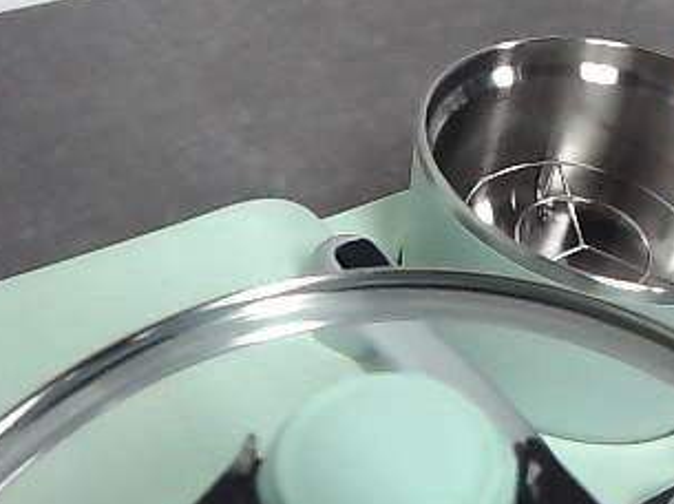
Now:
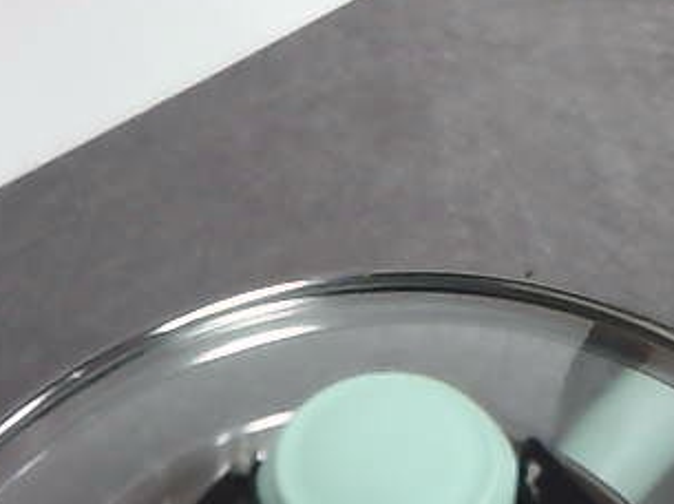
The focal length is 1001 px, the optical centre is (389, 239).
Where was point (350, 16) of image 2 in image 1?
out of view
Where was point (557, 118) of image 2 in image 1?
out of view
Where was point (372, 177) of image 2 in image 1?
out of view
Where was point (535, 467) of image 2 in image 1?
on the gripper
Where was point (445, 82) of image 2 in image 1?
out of view
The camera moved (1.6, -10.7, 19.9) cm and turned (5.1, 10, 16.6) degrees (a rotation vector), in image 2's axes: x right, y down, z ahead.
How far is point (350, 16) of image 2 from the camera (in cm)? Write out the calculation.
Match in image 1: out of view, so can't triangulate
Depth by eye ≈ 76.8 cm
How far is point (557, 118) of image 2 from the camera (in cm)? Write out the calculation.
Match in image 1: out of view, so can't triangulate
Depth by eye ≈ 65.6 cm
